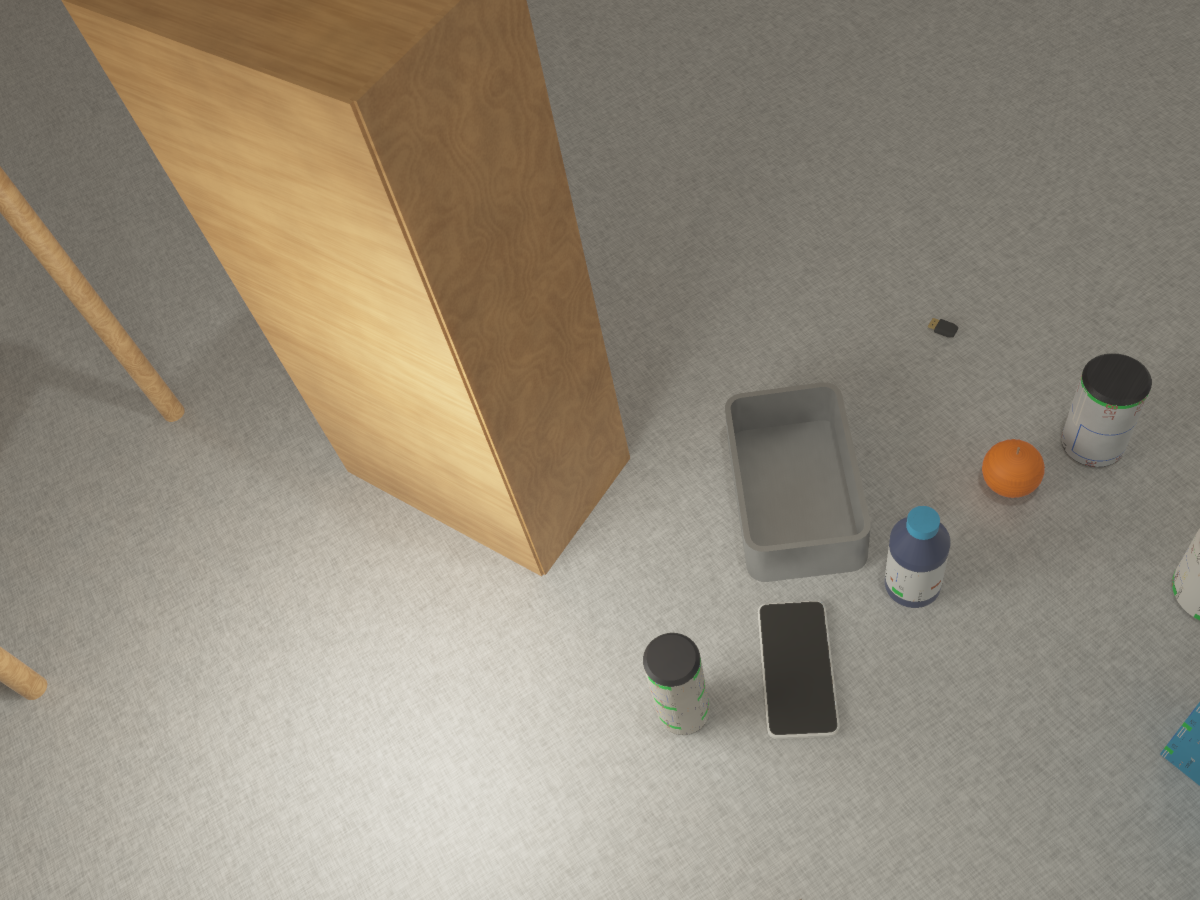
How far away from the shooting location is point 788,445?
4.290ft

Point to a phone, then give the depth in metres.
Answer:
[797, 670], 1.151 metres

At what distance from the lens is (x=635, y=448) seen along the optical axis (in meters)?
1.340

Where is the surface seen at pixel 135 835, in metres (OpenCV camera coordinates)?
(-0.474, 0.393, 1.166)

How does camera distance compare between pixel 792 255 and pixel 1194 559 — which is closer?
pixel 1194 559

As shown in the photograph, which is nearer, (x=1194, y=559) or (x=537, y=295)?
(x=537, y=295)

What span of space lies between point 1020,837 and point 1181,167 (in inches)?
35.43

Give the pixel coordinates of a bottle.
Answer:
[917, 558]

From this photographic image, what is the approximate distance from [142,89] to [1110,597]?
39.61 inches

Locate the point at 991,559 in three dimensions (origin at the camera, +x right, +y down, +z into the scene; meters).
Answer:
(0.410, 0.115, 1.196)

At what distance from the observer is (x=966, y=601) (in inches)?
46.24

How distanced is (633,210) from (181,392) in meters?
0.647

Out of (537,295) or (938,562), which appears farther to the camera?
(938,562)

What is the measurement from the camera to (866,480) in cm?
127.1

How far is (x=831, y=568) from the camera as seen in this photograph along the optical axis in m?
1.203

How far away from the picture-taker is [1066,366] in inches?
51.79

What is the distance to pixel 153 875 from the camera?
1.140 meters

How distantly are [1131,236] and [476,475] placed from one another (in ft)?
2.863

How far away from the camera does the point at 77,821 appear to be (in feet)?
3.882
